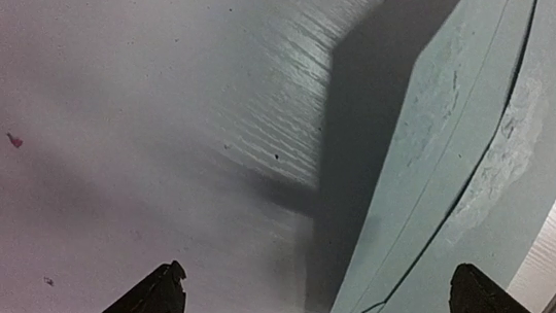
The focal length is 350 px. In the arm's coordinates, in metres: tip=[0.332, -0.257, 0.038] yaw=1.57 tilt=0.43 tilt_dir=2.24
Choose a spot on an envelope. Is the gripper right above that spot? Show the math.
Envelope: at (495, 165)
Spot straight below the gripper: (287, 233)
Offset right in the picture ~ 0.104 m
Offset up in the picture ~ 0.013 m
Picture right, in the arm's axes = (cos(yaw), sin(yaw)) = (cos(1.57), sin(1.57)) = (0.001, 1.000)
Picture up, in the arm's axes = (-sin(yaw), cos(yaw)) = (-1.000, 0.001)
Move = offset right * picture right + offset up * picture up = 0.104 * (0.001, 1.000) + 0.013 * (-1.000, 0.001) = (-0.013, 0.104) m
Target = tip + move = (0.332, -0.257) + (-0.013, 0.104) = (0.319, -0.153) m
Length of the move = sqrt((-0.013)**2 + 0.104**2) = 0.105 m
Lined up (within 0.02 m)? 0.105 >= 0.02, so no
